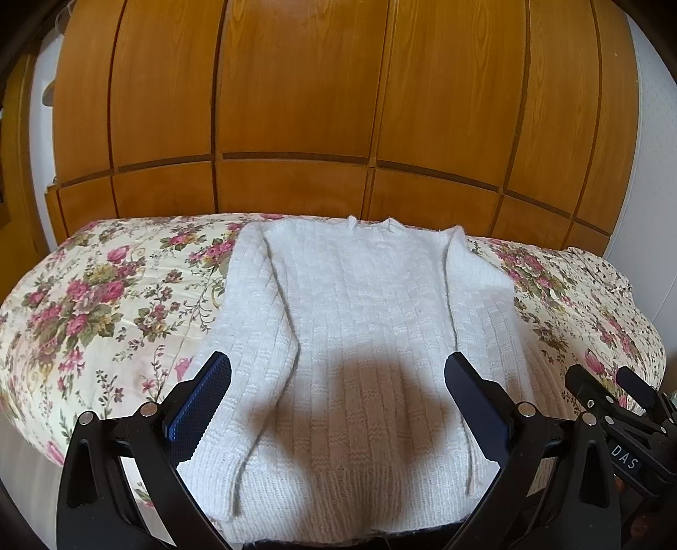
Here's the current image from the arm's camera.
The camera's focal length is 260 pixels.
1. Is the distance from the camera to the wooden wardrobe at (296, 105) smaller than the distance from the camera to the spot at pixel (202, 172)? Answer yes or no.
Yes
